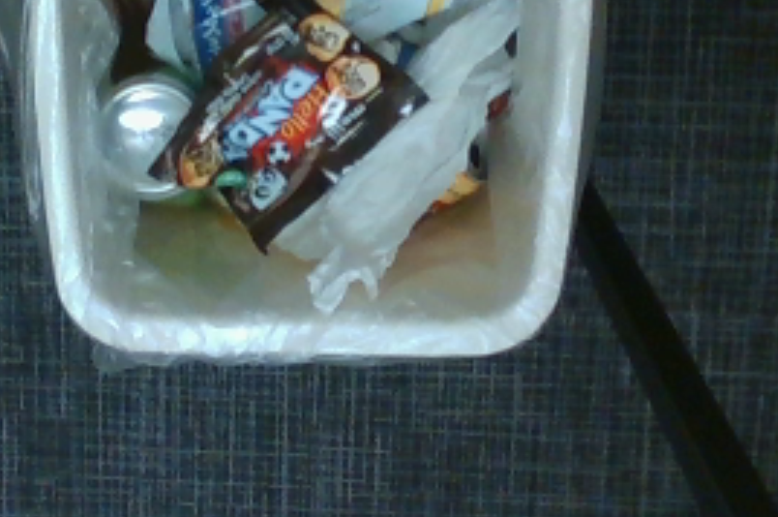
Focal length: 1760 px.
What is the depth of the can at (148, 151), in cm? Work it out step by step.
Actual size ≈ 5.7 cm
Edges: (148, 74), (148, 198)
Apparent size = 198 - 74 = 124 px
Depth = focal length · actual size / apparent size = 1760 · 5.7 / 124 = 80.9 cm
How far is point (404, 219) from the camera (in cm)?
79.8
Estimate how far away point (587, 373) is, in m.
1.22
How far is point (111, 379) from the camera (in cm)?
123.4
